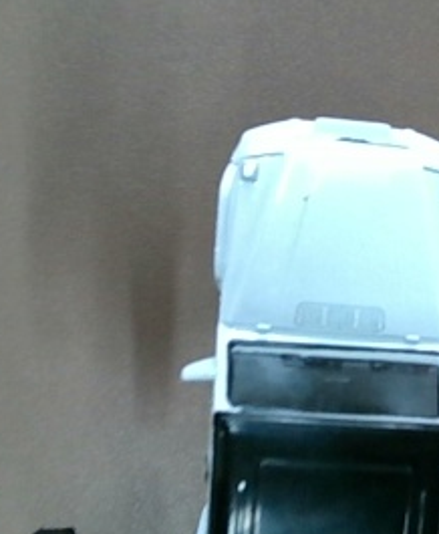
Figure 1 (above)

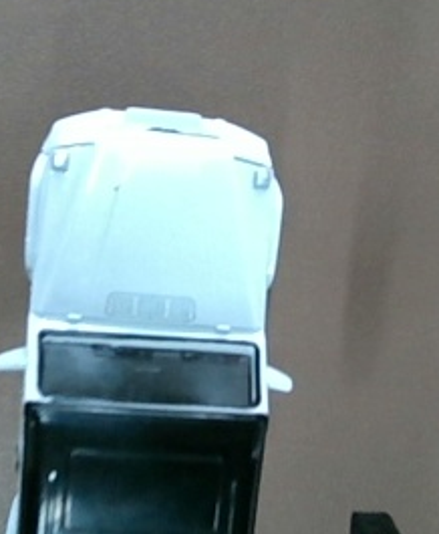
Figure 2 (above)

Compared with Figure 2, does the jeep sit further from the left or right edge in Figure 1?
Left.
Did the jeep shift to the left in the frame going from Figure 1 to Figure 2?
Yes.
